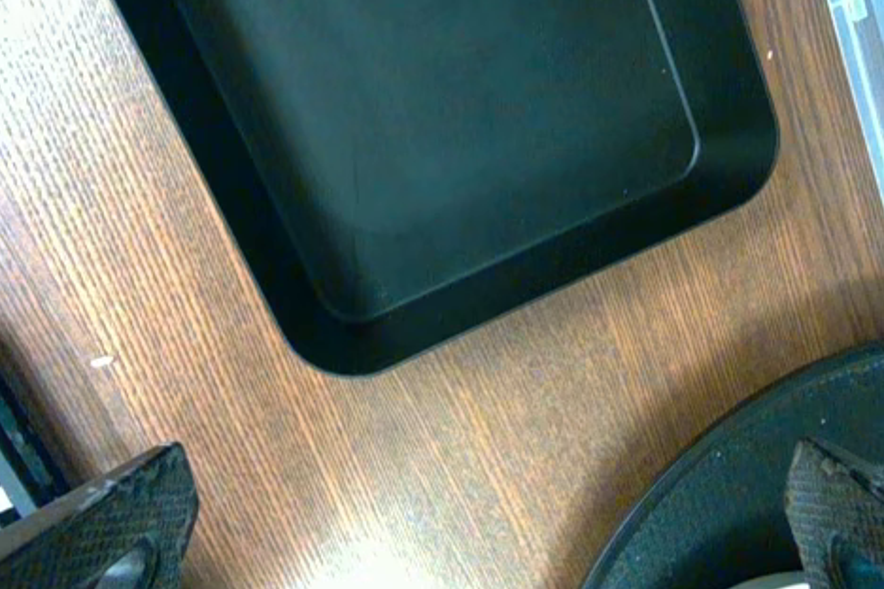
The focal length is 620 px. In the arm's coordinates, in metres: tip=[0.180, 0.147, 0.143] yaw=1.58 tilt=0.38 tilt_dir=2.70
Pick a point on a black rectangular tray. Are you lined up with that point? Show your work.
Black rectangular tray: pixel (463, 87)
Going straight down, the gripper lands at: (430, 302)
Offset right in the picture ≈ 0.013 m
Offset up in the picture ≈ 0.082 m
Picture right, in the arm's axes = (cos(yaw), sin(yaw)) = (cos(1.58), sin(1.58)) = (-0.009, 1.000)
Picture up, in the arm's axes = (-sin(yaw), cos(yaw)) = (-1.000, -0.009)
Move = offset right · picture right + offset up · picture up = 0.013 · (-0.009, 1.000) + 0.082 · (-1.000, -0.009) = (-0.082, 0.012) m
Goal = tip + move = (0.180, 0.147) + (-0.082, 0.012) = (0.098, 0.159) m
Length of the move = √((-0.082)² + 0.012²) = 0.083 m
Lined up (within 0.02 m)? 0.083 ≥ 0.02, so no
